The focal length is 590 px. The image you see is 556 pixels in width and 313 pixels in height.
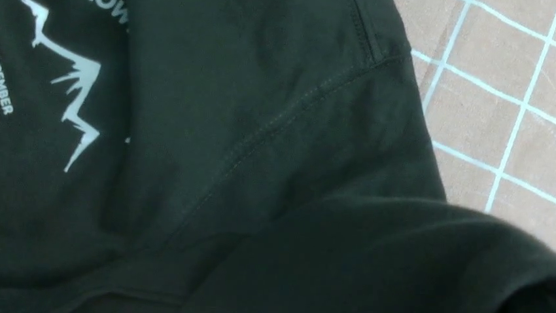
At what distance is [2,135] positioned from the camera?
0.250 meters

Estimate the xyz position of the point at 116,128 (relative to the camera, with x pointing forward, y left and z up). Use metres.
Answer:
(0.259, 0.069, 0.012)

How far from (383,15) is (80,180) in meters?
0.155

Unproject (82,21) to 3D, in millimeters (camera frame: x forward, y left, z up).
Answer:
(267, 86, 60)

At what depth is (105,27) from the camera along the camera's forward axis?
0.876 feet

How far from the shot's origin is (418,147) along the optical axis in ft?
0.889

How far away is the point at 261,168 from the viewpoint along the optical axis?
26.2 centimetres

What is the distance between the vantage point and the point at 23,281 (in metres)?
0.242

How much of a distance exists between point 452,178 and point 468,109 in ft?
0.118

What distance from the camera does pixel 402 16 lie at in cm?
29.2

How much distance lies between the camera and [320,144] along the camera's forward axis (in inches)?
10.62

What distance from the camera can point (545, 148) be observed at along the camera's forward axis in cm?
28.9

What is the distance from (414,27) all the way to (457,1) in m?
0.028

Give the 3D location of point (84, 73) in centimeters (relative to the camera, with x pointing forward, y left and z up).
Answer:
(26.3, 8.4, 3.6)

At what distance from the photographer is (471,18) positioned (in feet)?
0.974

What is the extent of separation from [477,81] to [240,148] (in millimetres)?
125

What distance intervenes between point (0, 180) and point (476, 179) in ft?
0.687

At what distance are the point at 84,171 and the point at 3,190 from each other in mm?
31
